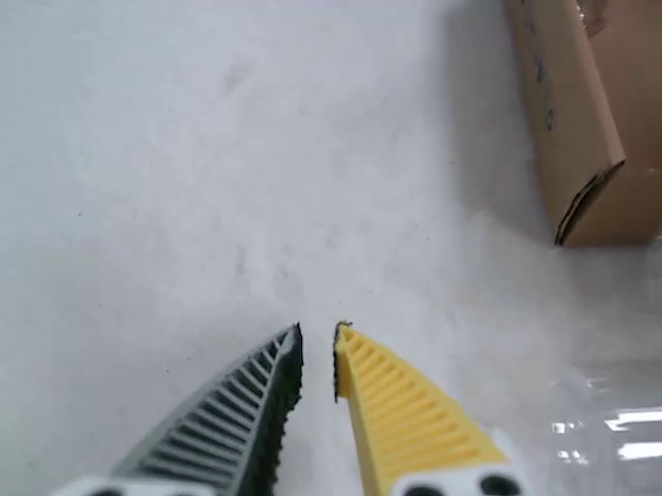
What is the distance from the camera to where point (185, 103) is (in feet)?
0.76

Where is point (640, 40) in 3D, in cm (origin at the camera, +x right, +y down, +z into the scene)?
(14.3, -9.6, 21.5)

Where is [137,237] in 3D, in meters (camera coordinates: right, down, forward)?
(-0.084, -0.005, 0.202)

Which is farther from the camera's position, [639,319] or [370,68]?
[370,68]

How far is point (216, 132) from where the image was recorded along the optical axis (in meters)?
0.22

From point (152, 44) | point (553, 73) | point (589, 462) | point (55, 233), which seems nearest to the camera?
point (589, 462)

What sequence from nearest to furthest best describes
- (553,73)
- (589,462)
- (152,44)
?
(589,462) → (553,73) → (152,44)

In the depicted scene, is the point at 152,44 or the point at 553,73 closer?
the point at 553,73

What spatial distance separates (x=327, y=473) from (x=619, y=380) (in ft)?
0.34

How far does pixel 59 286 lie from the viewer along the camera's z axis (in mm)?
195

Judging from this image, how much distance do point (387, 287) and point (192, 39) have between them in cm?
17.4

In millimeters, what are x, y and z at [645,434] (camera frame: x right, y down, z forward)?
(102, 60, 151)

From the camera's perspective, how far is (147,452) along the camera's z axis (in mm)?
84

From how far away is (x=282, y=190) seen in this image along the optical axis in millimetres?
204

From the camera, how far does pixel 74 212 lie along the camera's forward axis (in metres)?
0.21

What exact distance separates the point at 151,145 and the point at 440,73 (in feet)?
0.46

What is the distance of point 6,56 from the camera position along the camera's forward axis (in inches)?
10.26

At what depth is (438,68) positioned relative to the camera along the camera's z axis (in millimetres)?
224

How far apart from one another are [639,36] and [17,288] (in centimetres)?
29.9

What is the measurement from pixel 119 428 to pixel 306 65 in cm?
18.1

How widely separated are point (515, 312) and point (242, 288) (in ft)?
0.34

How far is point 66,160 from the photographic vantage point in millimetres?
223

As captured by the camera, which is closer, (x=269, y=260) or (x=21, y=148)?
(x=269, y=260)
